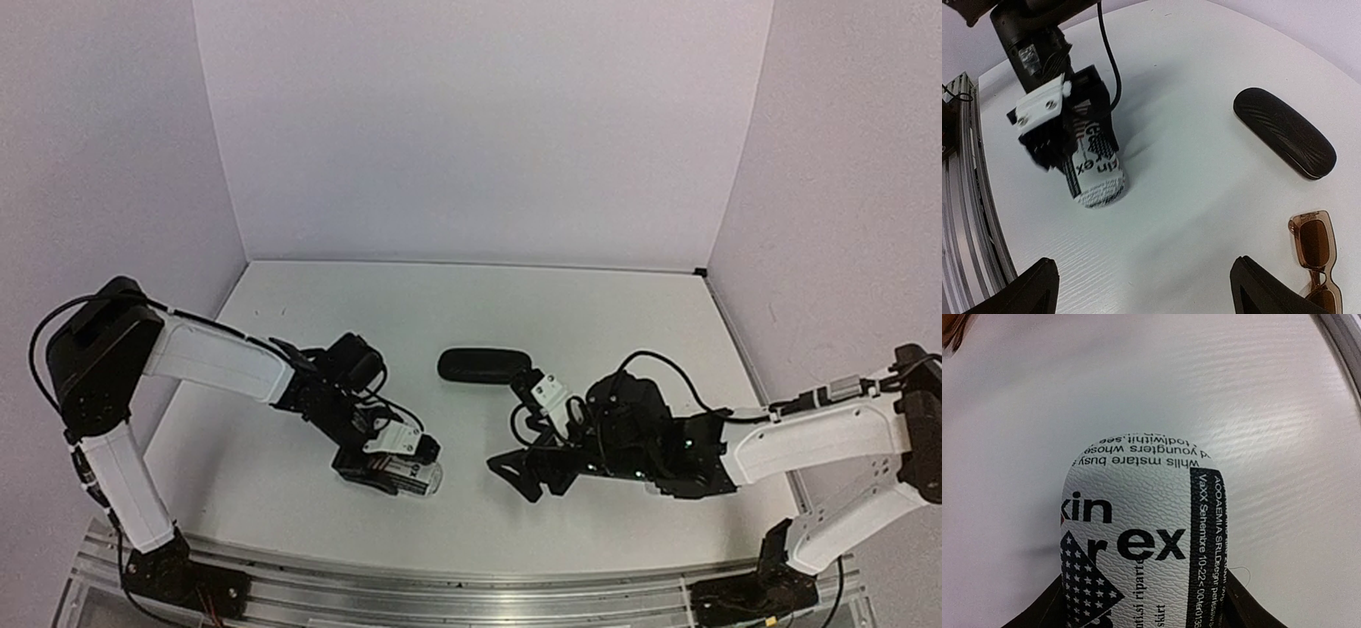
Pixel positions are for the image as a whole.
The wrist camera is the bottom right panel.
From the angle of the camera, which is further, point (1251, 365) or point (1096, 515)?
point (1251, 365)

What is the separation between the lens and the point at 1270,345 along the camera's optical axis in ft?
0.332

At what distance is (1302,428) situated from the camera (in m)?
0.096

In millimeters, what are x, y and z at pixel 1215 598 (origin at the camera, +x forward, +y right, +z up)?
(64, 24, -44)

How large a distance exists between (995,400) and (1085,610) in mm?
136

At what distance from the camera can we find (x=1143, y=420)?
10.7 centimetres

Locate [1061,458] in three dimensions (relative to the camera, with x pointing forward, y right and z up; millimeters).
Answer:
(111, -44, 5)

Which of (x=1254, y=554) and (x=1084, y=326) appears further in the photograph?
(x=1084, y=326)

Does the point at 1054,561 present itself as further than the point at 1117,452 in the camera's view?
Yes

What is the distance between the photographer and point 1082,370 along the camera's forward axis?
4.47 inches

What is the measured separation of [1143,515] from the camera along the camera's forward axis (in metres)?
0.067

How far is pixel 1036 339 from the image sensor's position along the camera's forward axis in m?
0.121

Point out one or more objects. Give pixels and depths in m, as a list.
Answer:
- case [1138,535]: 0.065 m

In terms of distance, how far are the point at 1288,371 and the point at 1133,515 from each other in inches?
4.43

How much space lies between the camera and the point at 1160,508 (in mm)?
67

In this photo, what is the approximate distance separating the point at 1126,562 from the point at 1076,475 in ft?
0.107

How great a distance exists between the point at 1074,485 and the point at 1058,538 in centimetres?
5.4

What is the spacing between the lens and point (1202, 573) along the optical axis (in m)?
0.065
